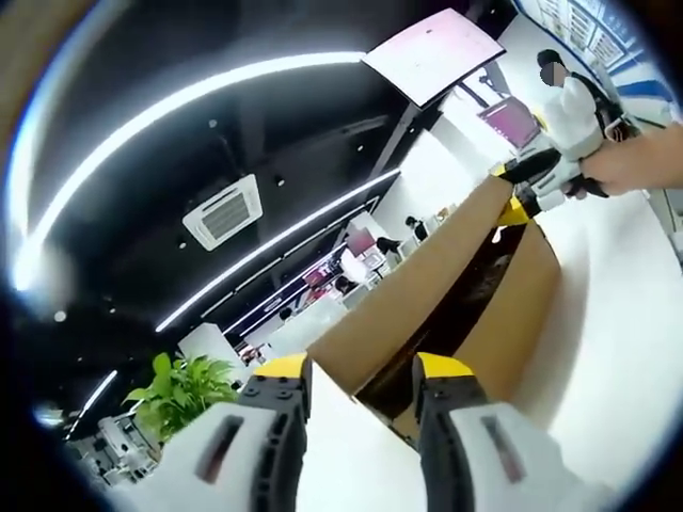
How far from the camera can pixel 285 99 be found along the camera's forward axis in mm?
1853

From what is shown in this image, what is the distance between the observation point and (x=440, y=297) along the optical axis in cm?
14.1

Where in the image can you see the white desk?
[608, 373]

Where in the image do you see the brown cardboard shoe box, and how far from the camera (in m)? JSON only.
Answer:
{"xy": [502, 320], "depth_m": 0.159}

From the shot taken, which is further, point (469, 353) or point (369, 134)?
point (369, 134)

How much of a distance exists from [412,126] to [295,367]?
5282mm

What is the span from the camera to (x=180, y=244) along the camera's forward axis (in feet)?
7.142

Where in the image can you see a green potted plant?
(181, 389)

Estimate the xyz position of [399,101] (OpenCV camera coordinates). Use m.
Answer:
(0.737, -2.781, 3.222)

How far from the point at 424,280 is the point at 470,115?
5.259 metres

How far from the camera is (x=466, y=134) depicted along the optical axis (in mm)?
3968

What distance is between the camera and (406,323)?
130mm

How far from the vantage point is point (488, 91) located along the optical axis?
115.35 inches

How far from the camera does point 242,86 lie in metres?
1.368

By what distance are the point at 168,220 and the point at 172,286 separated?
132.5 centimetres

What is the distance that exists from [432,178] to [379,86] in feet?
9.571

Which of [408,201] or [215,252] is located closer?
[215,252]

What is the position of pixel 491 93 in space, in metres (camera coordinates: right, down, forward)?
(2.626, -3.263, 2.918)

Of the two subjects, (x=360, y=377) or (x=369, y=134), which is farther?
(x=369, y=134)

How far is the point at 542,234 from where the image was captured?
22.8cm
